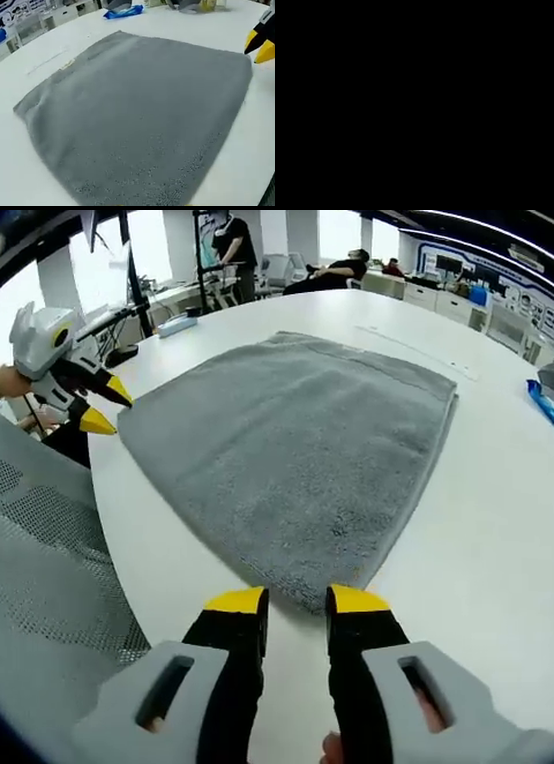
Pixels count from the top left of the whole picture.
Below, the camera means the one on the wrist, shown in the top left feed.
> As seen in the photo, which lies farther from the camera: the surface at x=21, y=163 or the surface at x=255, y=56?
The surface at x=255, y=56.
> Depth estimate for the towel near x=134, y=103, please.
23.5 cm.
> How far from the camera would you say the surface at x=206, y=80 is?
25.1 cm.
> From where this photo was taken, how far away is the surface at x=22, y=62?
56.3 cm.
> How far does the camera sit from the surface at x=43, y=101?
29.3 cm.
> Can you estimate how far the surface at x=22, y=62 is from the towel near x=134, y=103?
59.4 cm.
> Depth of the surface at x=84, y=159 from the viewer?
18.0 cm.
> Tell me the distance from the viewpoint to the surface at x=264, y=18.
22.2 cm.
